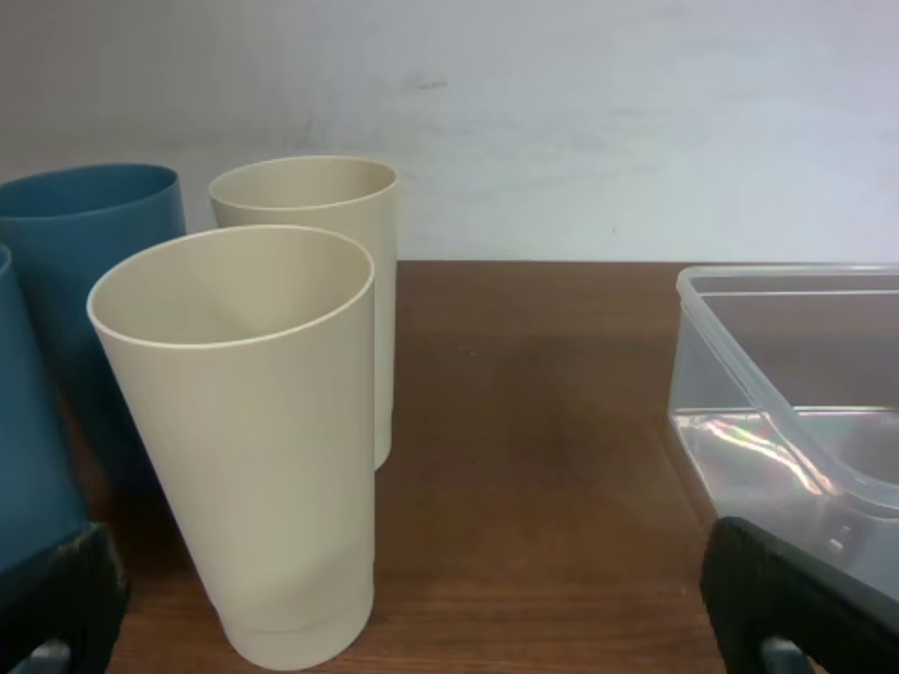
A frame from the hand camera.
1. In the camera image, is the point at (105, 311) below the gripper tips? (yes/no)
no
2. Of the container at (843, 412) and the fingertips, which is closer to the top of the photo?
the container at (843, 412)
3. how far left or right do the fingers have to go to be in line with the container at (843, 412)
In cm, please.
27.8 to the right
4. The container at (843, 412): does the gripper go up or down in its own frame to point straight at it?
down
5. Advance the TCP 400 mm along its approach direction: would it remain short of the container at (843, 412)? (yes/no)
no
